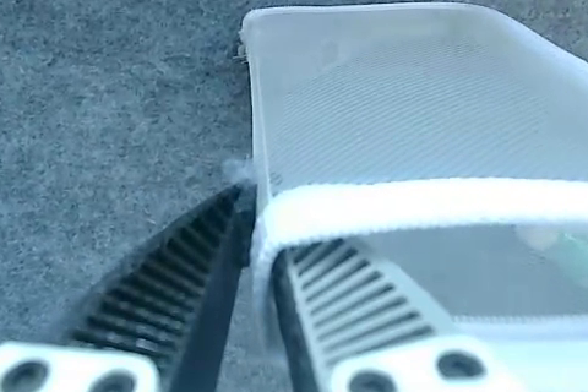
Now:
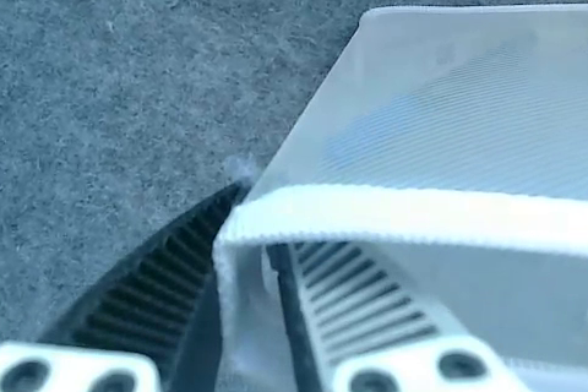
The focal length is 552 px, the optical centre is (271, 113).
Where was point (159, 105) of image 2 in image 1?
[62, 158]
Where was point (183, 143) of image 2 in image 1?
[94, 186]
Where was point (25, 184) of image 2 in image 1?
out of view
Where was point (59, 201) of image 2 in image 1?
out of view
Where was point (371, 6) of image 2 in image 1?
[232, 5]
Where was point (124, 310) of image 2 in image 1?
on the gripper
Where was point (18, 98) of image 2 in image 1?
out of view
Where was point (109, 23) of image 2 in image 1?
out of view
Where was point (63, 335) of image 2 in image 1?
on the gripper
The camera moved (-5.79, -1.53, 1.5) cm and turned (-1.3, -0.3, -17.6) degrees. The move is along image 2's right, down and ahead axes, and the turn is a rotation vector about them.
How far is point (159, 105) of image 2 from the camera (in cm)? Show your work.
Match in image 1: (62, 158)
Lens distortion: small
Corrected for the turn = (62, 158) rotated by (1.3, 0.3, 17.6) degrees = (63, 81)
Shift in x = 63 − 159 = -96 px
Pixels from centre = 63 − 271 = -208 px
Depth = (focal length × move right − pixels from centre × move ahead) ÷ shift = (552 × (-5.79) − (-208) × 1.5) ÷ (-96) = (-3196.08 − (-312)) ÷ (-96) = -2884.08 ÷ (-96) = 30.0 cm
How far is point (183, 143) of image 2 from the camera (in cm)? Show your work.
Match in image 1: (94, 186)
Lens distortion: small
Corrected for the turn = (94, 186) rotated by (1.3, 0.3, 17.6) degrees = (86, 117)
Shift in x = 86 − 183 = -97 px
Pixels from centre = 86 − 271 = -185 px
Depth = (focal length × move right − pixels from centre × move ahead) ÷ shift = (552 × (-5.79) − (-185) × 1.5) ÷ (-97) = (-3196.08 − (-277.5)) ÷ (-97) = -2918.58 ÷ (-97) = 30.1 cm
